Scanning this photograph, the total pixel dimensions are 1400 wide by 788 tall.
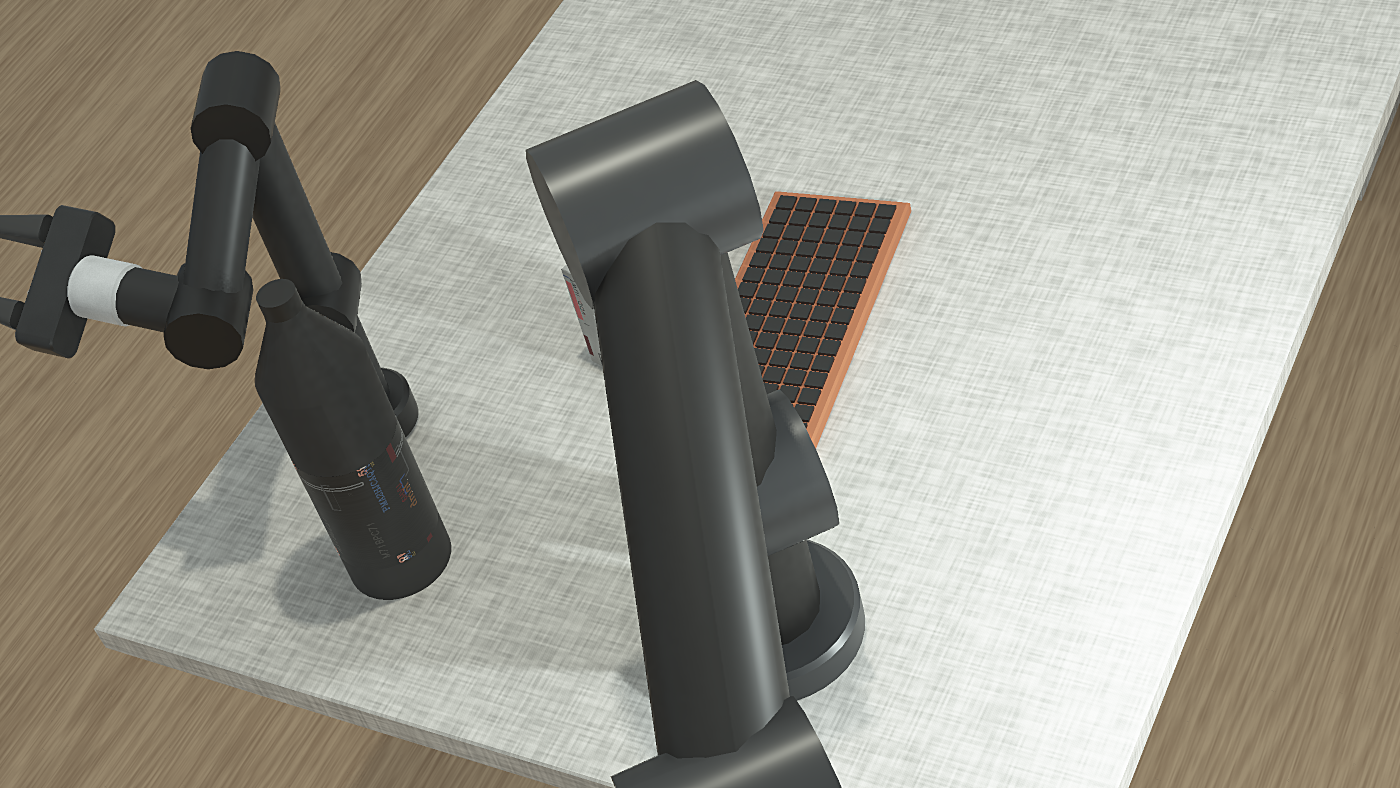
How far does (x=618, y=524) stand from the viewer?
72.11 inches

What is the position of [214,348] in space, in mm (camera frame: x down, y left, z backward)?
(-35, 373, -1712)

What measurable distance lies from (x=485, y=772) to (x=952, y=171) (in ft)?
3.51

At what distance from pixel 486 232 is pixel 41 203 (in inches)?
71.56

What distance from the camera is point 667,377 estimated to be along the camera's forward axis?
1.34 meters

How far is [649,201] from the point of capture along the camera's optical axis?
136.0 cm

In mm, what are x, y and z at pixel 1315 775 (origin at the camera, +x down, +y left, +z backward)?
(426, -687, -2490)

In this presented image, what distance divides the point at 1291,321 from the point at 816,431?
0.40 m

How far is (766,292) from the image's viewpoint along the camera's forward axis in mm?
1960

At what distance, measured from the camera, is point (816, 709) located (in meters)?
1.67

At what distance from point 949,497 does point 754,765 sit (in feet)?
1.80

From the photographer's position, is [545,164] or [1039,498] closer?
[545,164]

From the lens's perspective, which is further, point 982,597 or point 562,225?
point 982,597

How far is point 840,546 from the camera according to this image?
1.77 meters

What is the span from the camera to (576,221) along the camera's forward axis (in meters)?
1.35

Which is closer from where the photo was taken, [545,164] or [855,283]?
[545,164]

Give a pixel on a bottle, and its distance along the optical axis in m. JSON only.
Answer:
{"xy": [348, 448], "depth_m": 1.697}

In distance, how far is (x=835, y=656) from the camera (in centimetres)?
166.1
